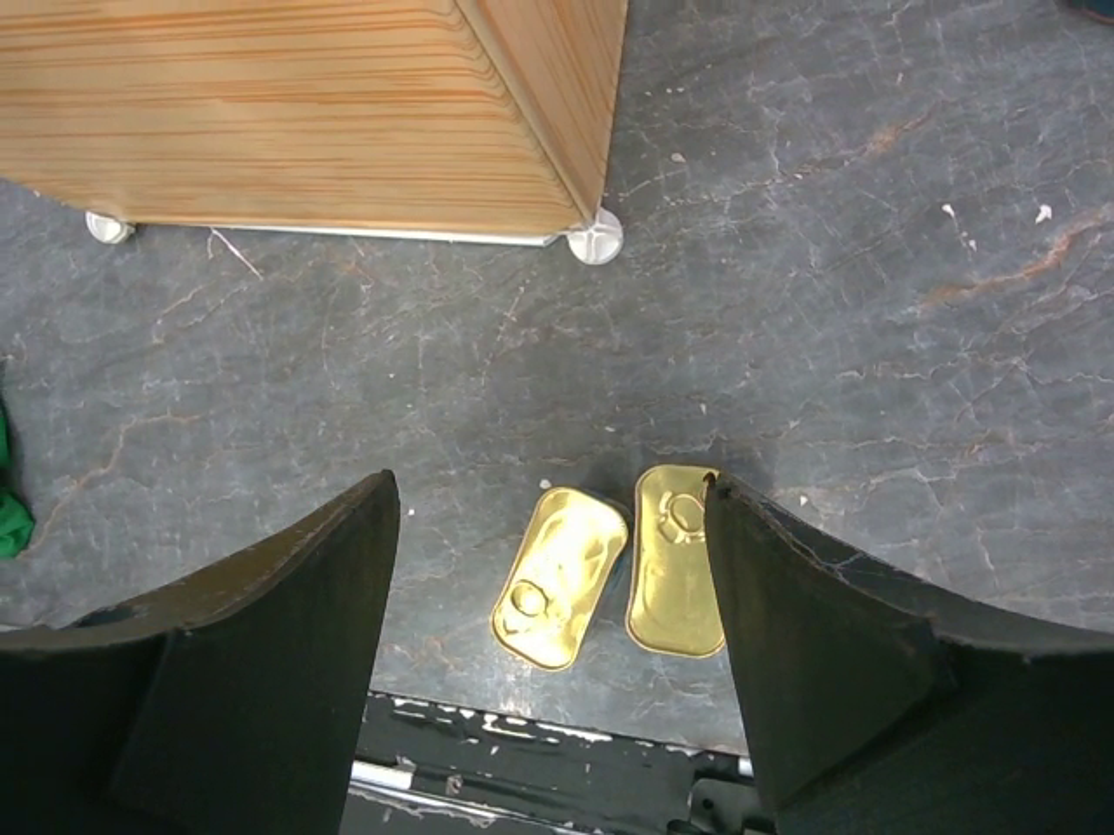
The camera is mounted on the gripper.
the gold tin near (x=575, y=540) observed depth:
38.4 centimetres
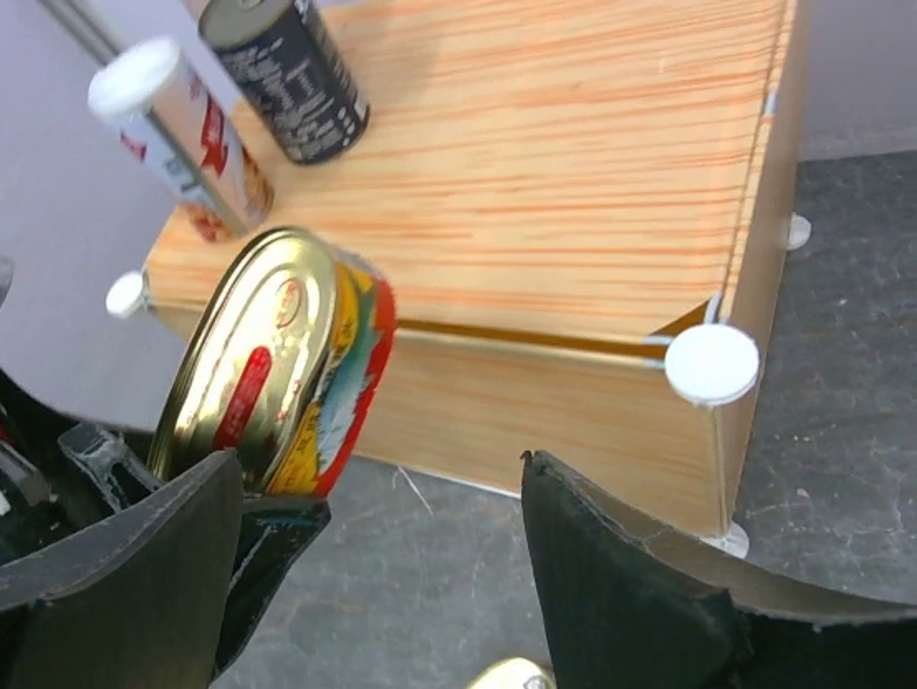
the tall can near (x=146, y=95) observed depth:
37.4 centimetres
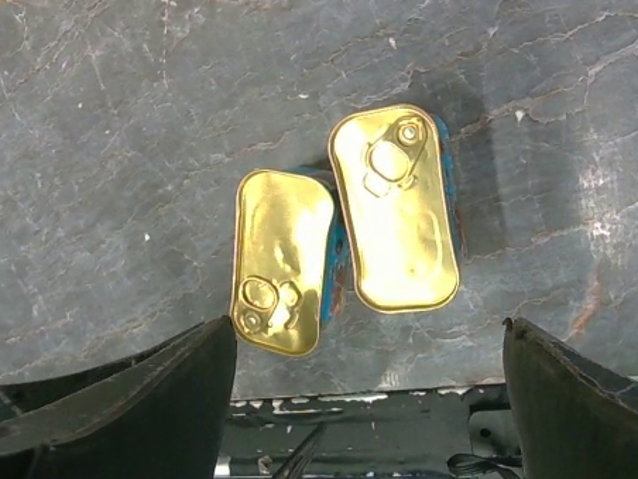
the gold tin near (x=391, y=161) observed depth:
26.7 centimetres
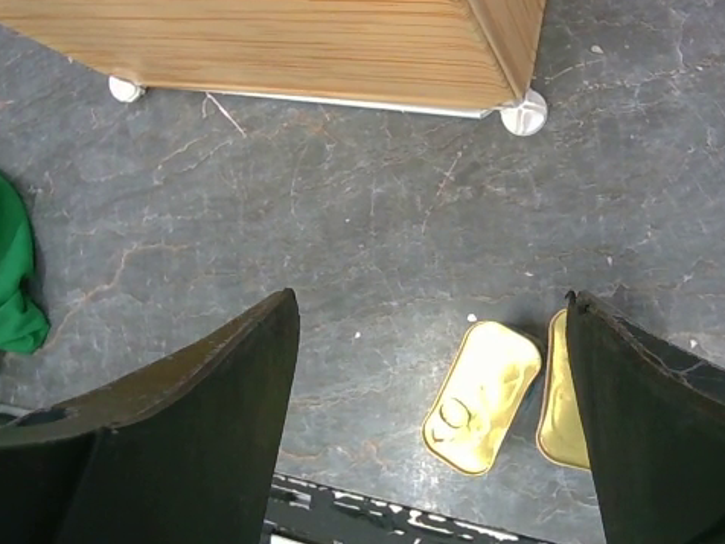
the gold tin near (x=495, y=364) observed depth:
40.0 centimetres
